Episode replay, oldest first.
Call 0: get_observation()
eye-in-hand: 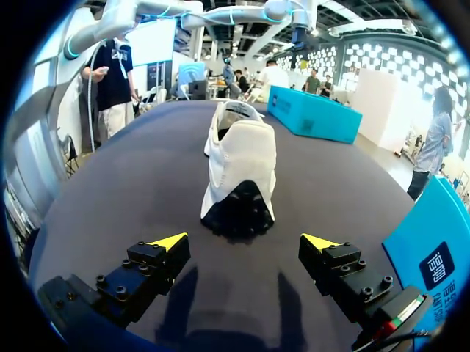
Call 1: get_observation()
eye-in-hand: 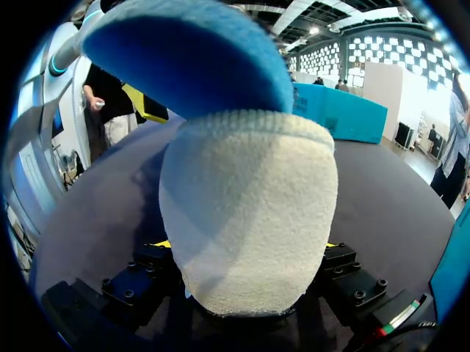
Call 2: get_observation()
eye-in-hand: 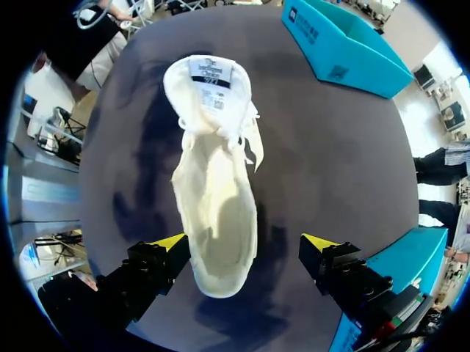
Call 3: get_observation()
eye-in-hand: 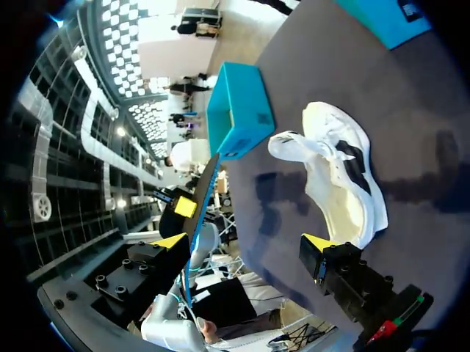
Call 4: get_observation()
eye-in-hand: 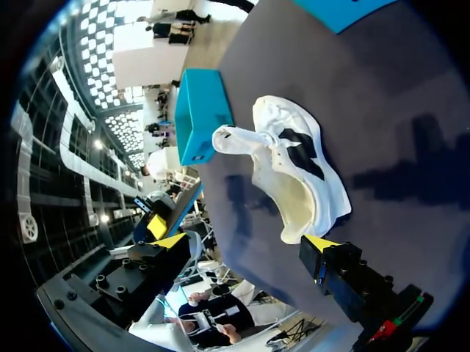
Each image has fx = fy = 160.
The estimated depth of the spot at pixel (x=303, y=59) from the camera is 22.0 cm.
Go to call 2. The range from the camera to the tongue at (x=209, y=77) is 10.3 cm.
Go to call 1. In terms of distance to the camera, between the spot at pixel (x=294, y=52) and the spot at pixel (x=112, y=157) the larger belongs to the spot at pixel (x=294, y=52).
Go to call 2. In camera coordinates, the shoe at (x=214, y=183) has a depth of 22.2 cm.
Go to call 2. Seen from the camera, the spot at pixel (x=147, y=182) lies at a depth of 23.6 cm.
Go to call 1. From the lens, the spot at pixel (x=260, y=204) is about 4.7 cm away.
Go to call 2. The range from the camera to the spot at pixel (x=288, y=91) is 26.3 cm.
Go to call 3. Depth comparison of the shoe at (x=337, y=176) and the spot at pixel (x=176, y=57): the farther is the spot at pixel (x=176, y=57).
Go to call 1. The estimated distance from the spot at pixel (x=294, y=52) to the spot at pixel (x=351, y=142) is 744.5 cm.
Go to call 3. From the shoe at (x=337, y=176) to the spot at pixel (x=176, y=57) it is 619.3 cm.
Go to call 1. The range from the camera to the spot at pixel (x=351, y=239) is 12.9 cm.
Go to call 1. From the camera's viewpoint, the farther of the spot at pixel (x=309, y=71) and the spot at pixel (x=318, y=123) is the spot at pixel (x=309, y=71).
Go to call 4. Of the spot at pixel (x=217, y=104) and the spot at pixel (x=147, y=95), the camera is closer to the spot at pixel (x=217, y=104).
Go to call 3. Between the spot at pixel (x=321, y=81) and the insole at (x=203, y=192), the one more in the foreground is the insole at (x=203, y=192).
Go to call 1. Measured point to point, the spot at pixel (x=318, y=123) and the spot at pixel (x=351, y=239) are 31.4 cm apart.
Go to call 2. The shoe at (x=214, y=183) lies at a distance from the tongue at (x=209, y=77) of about 14.9 cm.
